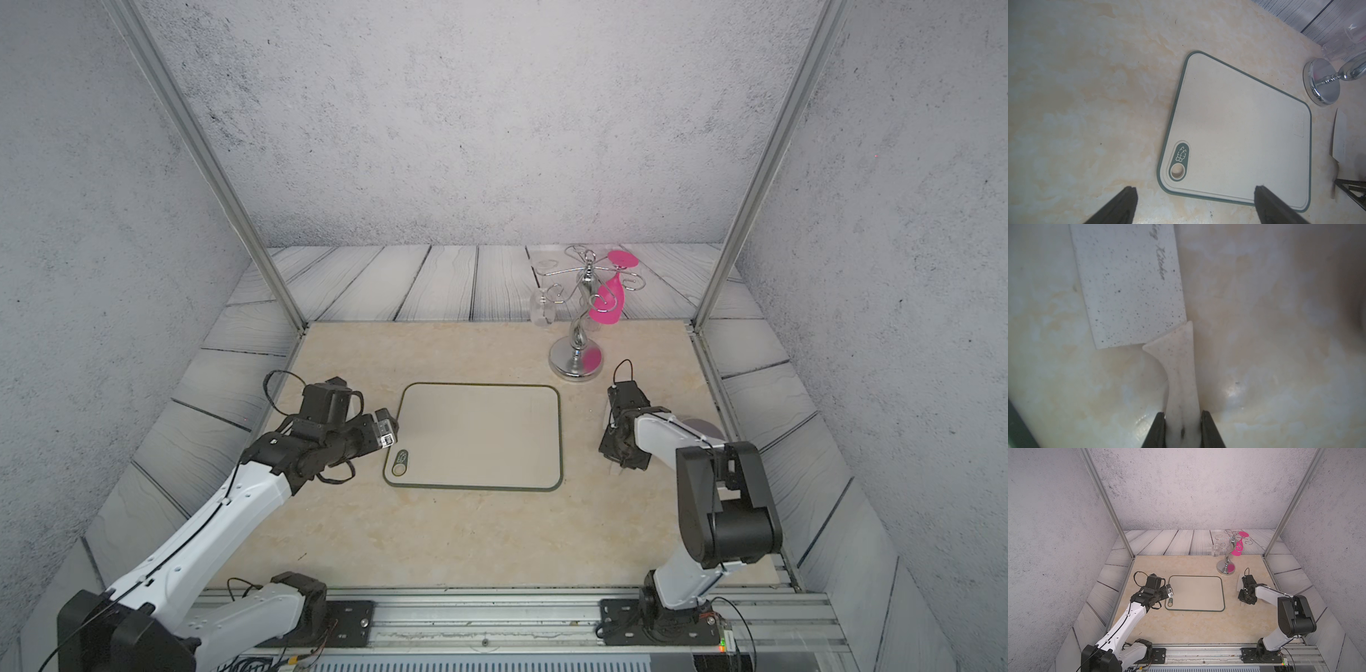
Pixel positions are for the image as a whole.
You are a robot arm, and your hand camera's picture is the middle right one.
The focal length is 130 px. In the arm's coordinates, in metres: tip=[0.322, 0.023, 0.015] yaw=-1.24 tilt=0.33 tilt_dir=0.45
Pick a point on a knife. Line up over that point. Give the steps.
Knife: pixel (1131, 291)
Where the gripper would land: (1185, 411)
Gap right in the picture: about -0.035 m
Gap up in the picture: about 0.081 m
Picture right, in the arm's axes = (cos(yaw), sin(yaw)) = (cos(-1.24), sin(-1.24)) = (0.325, -0.946)
Picture up, in the arm's axes = (-sin(yaw), cos(yaw)) = (0.946, 0.325)
Move = gap right * picture right + gap up * picture up = -0.035 * (0.325, -0.946) + 0.081 * (0.946, 0.325) = (0.065, 0.059) m
Goal = tip + move = (0.322, 0.023) + (0.065, 0.059) = (0.387, 0.082) m
Length of the move = sqrt(0.065^2 + 0.059^2) = 0.088 m
Already lined up (within 0.02 m)? 0.088 >= 0.02, so no
